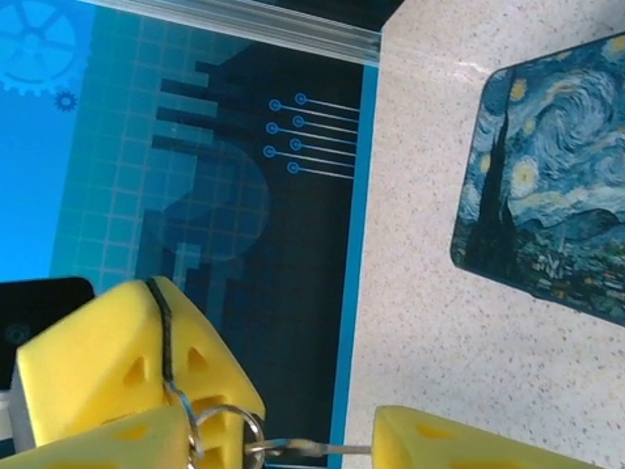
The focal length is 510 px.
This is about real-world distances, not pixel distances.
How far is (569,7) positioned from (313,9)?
1.488ft

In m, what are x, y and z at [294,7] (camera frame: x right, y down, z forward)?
(-0.028, -0.339, 0.766)

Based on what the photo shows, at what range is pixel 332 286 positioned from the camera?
770mm

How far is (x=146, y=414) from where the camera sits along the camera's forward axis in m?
0.083

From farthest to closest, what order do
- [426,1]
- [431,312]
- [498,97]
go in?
1. [426,1]
2. [431,312]
3. [498,97]

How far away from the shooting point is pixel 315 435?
28.74 inches

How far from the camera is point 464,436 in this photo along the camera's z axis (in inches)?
3.06

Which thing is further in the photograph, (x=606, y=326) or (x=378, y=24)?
(x=378, y=24)

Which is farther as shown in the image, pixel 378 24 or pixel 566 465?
pixel 378 24

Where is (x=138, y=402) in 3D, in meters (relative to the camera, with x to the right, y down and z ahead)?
(-0.036, 0.035, 0.103)

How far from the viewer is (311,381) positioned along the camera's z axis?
0.740 metres

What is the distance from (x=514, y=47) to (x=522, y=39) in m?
0.011

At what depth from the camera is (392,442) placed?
0.081 meters

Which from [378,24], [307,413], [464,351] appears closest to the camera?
[464,351]

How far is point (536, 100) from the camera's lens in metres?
0.294

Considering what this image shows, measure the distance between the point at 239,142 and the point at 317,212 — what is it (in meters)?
0.158

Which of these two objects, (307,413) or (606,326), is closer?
(606,326)

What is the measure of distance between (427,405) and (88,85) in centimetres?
60.1

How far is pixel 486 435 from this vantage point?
0.258 feet

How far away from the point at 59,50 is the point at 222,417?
733 mm

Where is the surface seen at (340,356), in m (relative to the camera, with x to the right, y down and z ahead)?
(0.039, 0.178, 0.748)

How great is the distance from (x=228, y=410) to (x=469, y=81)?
0.470 m

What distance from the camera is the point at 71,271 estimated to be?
0.661 metres
